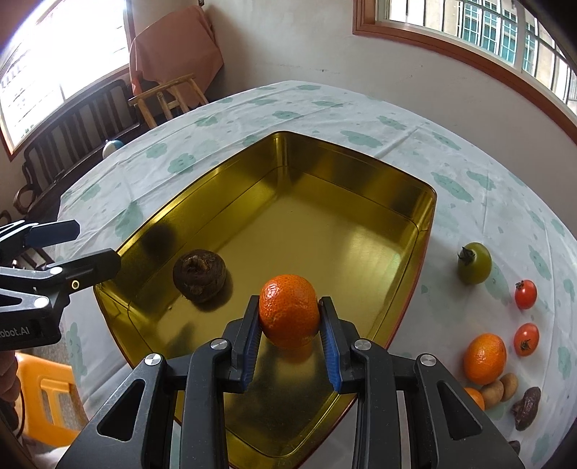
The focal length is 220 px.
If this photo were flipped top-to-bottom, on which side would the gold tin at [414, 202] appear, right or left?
right
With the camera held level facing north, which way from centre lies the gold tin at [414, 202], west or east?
east
